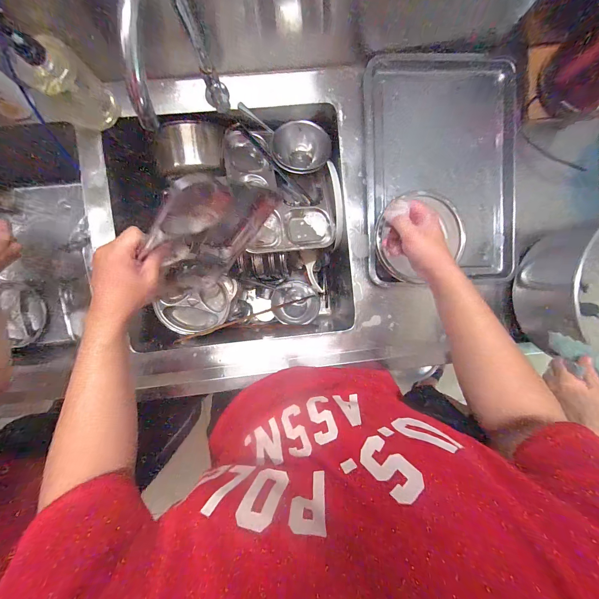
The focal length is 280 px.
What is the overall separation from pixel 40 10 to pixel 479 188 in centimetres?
80.1

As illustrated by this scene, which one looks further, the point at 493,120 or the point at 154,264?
the point at 493,120

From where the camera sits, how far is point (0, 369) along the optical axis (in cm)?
60.9

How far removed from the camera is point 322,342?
0.634 m

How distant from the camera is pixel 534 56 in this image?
54.2 centimetres

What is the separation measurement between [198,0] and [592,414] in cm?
97.2

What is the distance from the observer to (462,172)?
60.2cm

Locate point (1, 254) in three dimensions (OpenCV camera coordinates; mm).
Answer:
(-566, -85, 528)

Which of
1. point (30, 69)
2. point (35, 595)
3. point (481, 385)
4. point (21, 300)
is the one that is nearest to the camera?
point (35, 595)

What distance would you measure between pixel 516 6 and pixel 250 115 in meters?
0.549

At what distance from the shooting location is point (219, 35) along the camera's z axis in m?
0.570

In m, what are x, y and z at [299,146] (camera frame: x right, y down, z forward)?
(-0.001, -0.365, 0.664)

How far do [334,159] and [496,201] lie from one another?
359mm

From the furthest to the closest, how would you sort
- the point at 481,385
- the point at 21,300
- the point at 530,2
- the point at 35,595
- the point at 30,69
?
the point at 21,300 → the point at 530,2 → the point at 30,69 → the point at 481,385 → the point at 35,595

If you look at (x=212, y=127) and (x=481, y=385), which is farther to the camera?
(x=212, y=127)

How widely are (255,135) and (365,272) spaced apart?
0.403 meters

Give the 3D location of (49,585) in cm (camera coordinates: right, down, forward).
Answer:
(-25.7, 29.5, 28.6)

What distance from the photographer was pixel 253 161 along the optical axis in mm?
669

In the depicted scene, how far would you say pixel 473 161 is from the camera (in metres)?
0.596

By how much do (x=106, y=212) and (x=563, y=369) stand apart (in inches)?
36.26

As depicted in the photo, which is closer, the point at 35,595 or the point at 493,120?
the point at 35,595

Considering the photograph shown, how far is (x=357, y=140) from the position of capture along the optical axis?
0.614 m

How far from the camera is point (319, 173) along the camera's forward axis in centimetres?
69.2
